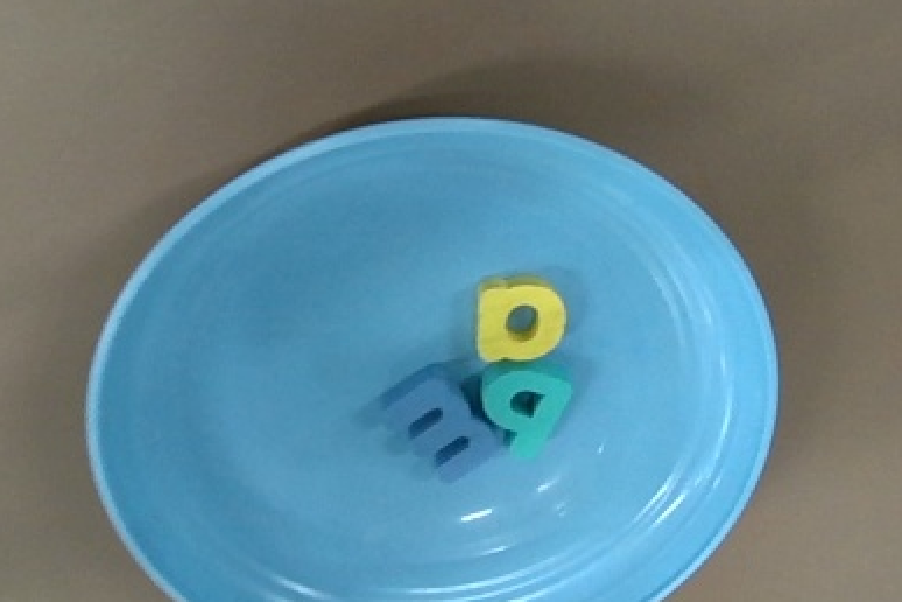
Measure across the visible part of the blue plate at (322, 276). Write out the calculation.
Actual span ≈ 19.1 cm
Edge pixels: (89, 399), (774, 399)
Span in pixels = 774 - 89 = 685 px
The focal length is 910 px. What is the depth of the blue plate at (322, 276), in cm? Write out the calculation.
Depth = focal length · actual span / span in pixels = 910 · 19.1 / 685 = 25.4 cm
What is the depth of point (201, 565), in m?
0.283
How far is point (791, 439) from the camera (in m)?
0.295
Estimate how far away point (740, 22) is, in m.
0.226
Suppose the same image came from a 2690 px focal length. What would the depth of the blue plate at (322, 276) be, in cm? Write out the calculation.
Depth = focal length · actual span / span in pixels = 2690 · 19.1 / 685 = 75.0 cm
